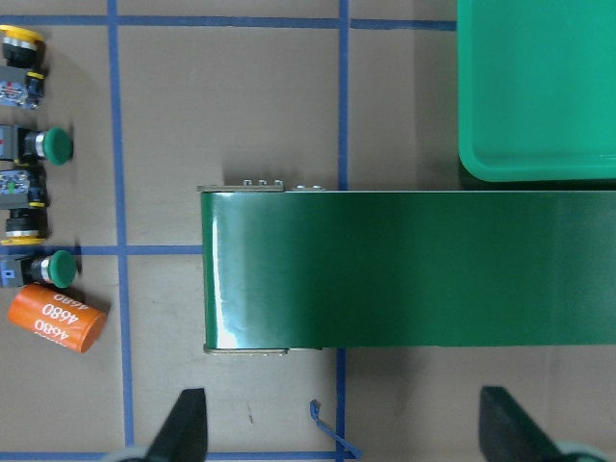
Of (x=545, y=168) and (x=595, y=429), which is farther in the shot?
(x=595, y=429)

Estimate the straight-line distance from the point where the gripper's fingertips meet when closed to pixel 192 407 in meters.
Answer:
0.056

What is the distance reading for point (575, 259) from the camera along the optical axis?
0.426 meters

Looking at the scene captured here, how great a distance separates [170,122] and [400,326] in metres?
0.317

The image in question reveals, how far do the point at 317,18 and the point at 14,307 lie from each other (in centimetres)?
42.8

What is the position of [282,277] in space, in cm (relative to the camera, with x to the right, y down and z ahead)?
(-2.8, 4.4, 41.8)

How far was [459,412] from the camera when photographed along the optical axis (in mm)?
514

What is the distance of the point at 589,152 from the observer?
487 mm

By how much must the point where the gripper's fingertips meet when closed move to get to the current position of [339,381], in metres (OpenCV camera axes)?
(0.019, 0.113, 0.345)

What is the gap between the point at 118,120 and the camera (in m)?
0.473

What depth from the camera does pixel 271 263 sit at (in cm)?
41.7

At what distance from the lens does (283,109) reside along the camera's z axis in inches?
18.68

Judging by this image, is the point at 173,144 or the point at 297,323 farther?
the point at 173,144

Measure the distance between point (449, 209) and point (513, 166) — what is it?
0.346 ft

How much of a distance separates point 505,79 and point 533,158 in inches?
3.56

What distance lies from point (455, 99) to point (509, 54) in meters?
0.073

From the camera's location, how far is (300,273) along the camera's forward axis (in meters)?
0.418

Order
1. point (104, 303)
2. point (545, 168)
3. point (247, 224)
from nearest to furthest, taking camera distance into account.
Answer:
1. point (247, 224)
2. point (545, 168)
3. point (104, 303)

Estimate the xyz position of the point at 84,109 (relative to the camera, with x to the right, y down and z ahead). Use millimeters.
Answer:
(-242, -129, 472)

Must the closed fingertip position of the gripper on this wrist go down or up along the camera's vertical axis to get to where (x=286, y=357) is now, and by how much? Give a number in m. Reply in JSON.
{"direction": "down", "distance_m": 0.085}

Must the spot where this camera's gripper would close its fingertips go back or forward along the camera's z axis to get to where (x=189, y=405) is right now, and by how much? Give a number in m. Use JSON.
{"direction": "back", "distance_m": 0.030}

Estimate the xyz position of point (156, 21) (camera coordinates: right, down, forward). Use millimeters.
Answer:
(-162, -217, 462)

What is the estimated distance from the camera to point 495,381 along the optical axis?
51.1 cm

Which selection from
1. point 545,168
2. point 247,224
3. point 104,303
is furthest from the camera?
point 104,303

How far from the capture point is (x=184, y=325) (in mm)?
495

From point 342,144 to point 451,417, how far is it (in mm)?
336

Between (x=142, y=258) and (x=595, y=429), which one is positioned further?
(x=595, y=429)
